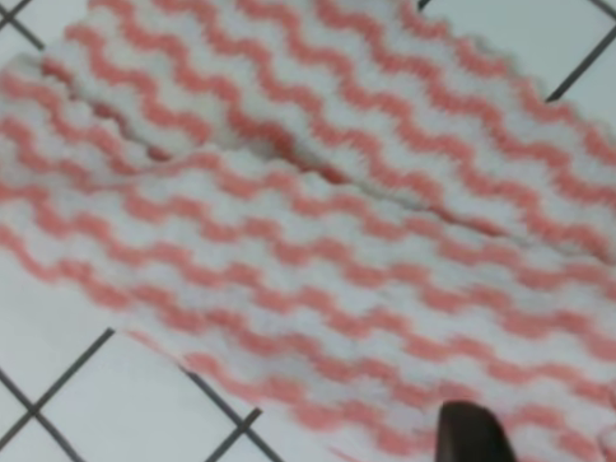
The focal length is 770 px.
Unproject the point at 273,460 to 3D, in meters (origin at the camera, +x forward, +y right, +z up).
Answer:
(0.211, -0.010, -0.063)

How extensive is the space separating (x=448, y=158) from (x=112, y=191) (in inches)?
3.82

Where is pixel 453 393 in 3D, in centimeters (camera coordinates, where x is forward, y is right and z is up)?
(21.1, 3.9, -4.4)

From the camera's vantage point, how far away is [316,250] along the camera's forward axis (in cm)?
21.8

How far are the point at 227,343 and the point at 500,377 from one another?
75 mm

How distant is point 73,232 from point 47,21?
6.6 centimetres

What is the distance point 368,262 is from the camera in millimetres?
217

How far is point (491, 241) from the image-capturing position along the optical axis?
0.217 m

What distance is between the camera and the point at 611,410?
208mm

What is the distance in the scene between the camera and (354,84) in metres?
0.226

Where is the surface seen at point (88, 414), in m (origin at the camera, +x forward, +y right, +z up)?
(0.216, -0.062, -0.052)

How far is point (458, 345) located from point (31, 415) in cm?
12.2

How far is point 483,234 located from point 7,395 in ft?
0.467

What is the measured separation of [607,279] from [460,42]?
0.254 feet

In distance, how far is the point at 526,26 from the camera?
228 mm

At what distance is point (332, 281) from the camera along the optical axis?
0.217 meters

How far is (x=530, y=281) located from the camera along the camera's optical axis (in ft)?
0.702

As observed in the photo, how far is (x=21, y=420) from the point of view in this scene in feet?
0.710
